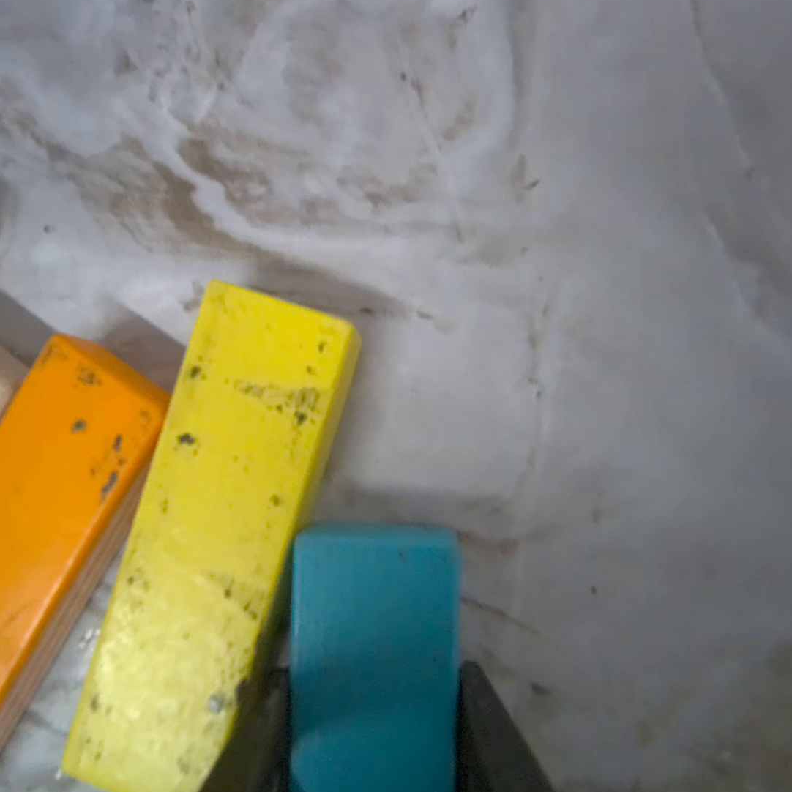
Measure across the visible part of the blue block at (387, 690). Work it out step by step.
True span ≈ 2.8 cm
Endpoints: (288, 689), (457, 692)
Span in the image = √((457 − 288)² + (692 − 689)²) = 169 px
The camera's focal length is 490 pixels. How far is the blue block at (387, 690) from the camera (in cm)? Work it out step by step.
Depth = focal length × true span / span in the image = 490 × 2.8 / 169 = 8.1 cm
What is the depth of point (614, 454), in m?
0.096
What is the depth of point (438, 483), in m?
0.100
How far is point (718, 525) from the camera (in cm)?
9.4
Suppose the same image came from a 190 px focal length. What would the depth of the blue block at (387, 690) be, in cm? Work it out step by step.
Depth = focal length × true span / span in the image = 190 × 2.8 / 169 = 3.1 cm
